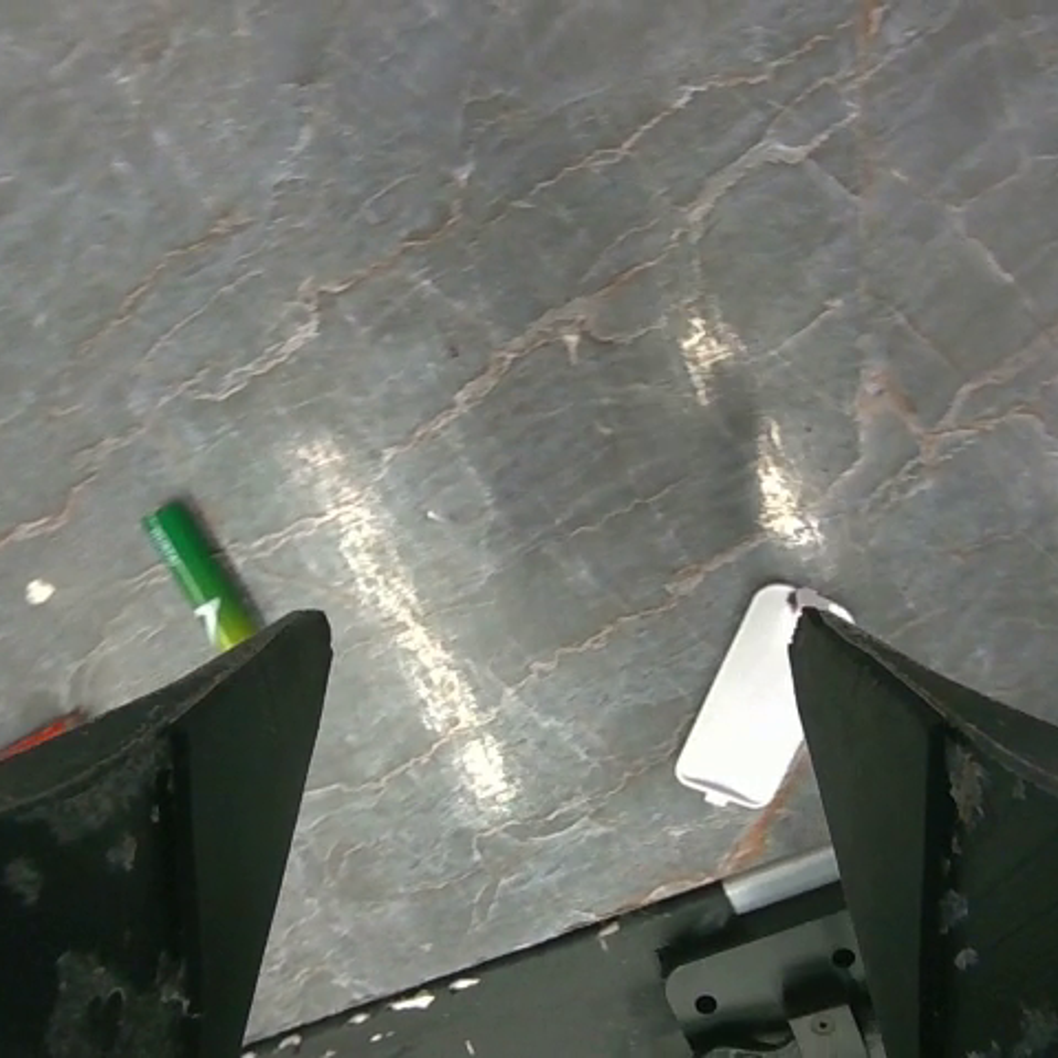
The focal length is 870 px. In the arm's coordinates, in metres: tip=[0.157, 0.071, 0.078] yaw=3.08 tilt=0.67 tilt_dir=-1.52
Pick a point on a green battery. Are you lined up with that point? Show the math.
Green battery: pixel (212, 594)
Going straight down, the gripper lands at: (583, 541)
Error right in the image ≈ -0.094 m
Error up in the image ≈ -0.012 m
Image right, in the arm's axes = (cos(yaw), sin(yaw)) = (cos(3.08), sin(3.08)) = (-0.998, 0.062)
Image up, in the arm's axes = (-sin(yaw), cos(yaw)) = (-0.062, -0.998)
Move = error right × image right + error up × image up = -0.094 × (-0.998, 0.062) + (-0.012) × (-0.062, -0.998) = (0.095, 0.006) m
Target = tip + move = (0.157, 0.071) + (0.095, 0.006) = (0.252, 0.077) m
Distance to move = √(0.095² + 0.006²) = 0.095 m
Lined up (within 0.02 m)? 0.095 ≥ 0.02, so no
